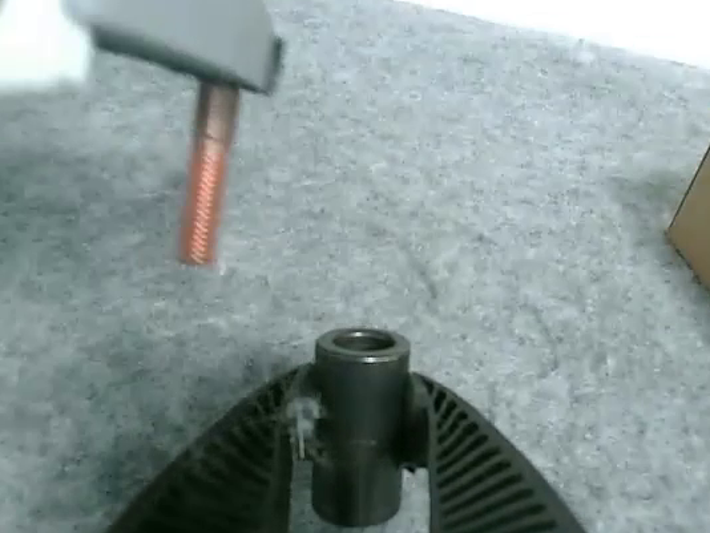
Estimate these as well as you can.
farther one between the surface at <8, 229> and the sleeve at <358, 423> = surface at <8, 229>
farther from camera (the surface at <93, 527> vs the surface at <680, 243>) = surface at <680, 243>
the surface at <609, 63> depth value (millimetres) = 346
the surface at <645, 209> depth estimate (millimetres) = 251
the surface at <225, 347> depth from viewpoint (millimetres) = 189
the surface at <479, 452> depth from viewpoint (millimetres) = 95
